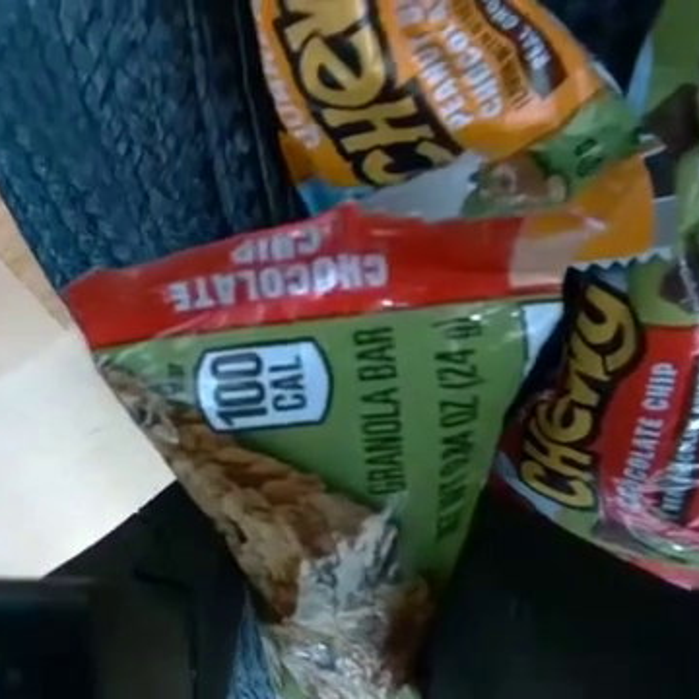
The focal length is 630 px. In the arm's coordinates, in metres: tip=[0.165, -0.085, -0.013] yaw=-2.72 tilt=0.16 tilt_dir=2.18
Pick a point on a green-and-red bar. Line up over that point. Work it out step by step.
Green-and-red bar: pixel (344, 457)
Spot straight below the gripper: (319, 465)
Offset right in the picture: about -0.003 m
Offset up in the picture: about 0.029 m
Picture right, in the arm's axes = (cos(yaw), sin(yaw)) = (cos(-2.72), sin(-2.72)) = (-0.912, -0.409)
Picture up, in the arm's axes = (-sin(yaw), cos(yaw)) = (0.409, -0.912)
Move = offset right * picture right + offset up * picture up = -0.003 * (-0.912, -0.409) + 0.029 * (0.409, -0.912) = (0.015, -0.025) m
Target = tip + move = (0.165, -0.085) + (0.015, -0.025) = (0.180, -0.110) m
Distance to move = sqrt(0.015^2 + (-0.025)^2) = 0.029 m
Lined up before the move (within 0.02 m)? 0.029 >= 0.02, so no
